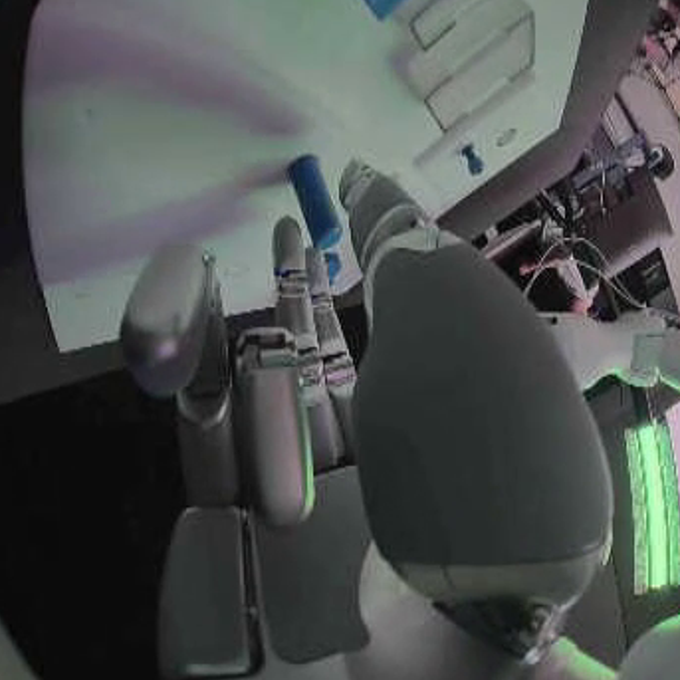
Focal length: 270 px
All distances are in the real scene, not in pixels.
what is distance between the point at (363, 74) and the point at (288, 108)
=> 0.037 m
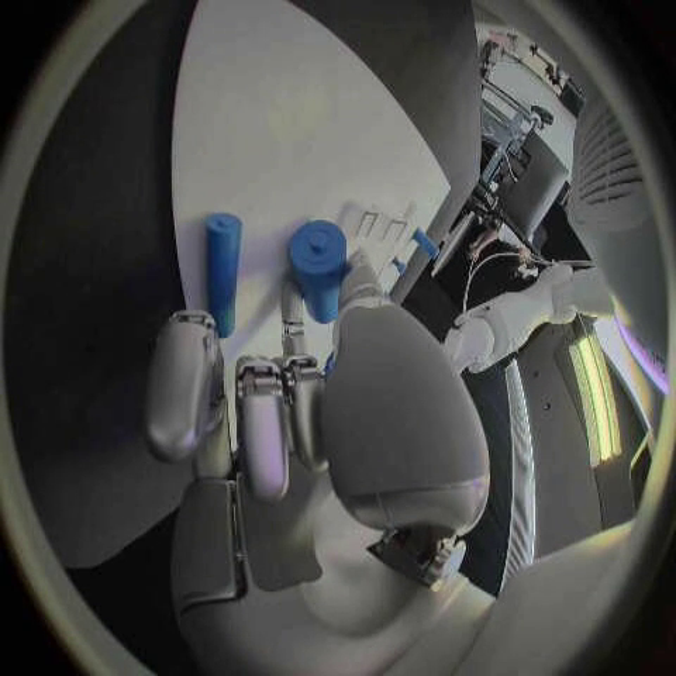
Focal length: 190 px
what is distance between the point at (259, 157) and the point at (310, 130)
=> 0.027 m
